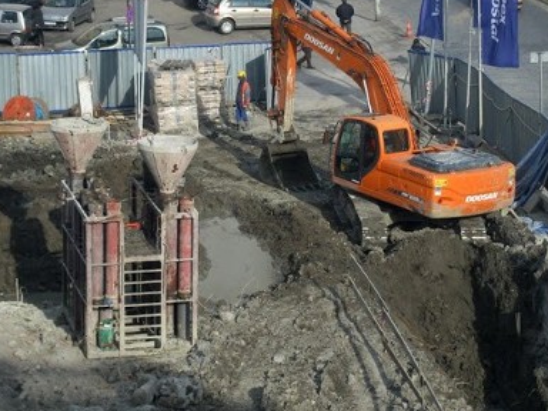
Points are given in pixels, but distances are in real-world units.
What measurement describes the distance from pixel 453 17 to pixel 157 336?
84.7 ft

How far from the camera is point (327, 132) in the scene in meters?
28.2

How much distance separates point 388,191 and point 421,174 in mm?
997

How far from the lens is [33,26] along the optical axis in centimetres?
3910

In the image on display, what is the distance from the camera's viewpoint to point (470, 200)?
21464mm

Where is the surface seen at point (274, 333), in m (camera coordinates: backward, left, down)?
(-19.39, -0.01, 1.74)

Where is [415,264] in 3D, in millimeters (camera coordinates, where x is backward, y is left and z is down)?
(-21182, -2114, 882)

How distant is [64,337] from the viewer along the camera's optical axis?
19.4m

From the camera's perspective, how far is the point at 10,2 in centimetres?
4153

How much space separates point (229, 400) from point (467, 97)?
13.2 m

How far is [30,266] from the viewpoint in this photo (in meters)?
22.2

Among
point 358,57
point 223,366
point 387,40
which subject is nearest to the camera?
point 223,366

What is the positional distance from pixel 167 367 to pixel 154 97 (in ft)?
40.3

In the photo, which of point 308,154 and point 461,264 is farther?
point 308,154

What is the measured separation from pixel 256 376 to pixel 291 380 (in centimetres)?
58

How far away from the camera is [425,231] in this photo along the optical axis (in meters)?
21.8

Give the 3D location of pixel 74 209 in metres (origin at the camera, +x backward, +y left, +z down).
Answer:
(-19.36, 2.71, 0.05)

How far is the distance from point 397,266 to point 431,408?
14.9 ft

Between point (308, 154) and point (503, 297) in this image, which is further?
point (308, 154)

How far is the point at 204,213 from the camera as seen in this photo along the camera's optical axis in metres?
24.4

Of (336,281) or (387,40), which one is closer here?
(336,281)

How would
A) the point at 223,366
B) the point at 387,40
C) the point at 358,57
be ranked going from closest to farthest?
the point at 223,366 → the point at 358,57 → the point at 387,40

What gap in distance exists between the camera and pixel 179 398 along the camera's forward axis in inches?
681
